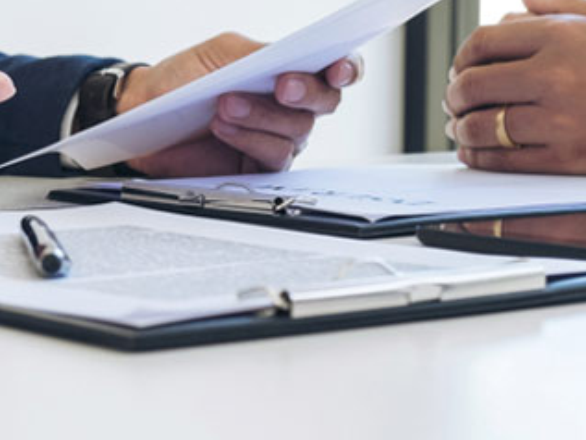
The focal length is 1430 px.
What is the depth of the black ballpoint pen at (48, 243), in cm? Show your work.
Opposite edges: (28, 214), (60, 278)
Actual size across the view ~ 3.0 cm
Apparent size = sqrt((60 - 28)**2 + (278 - 214)**2) = 72 px
Depth = focal length * actual size / apparent size = 1430 * 3.0 / 72 = 59.6 cm
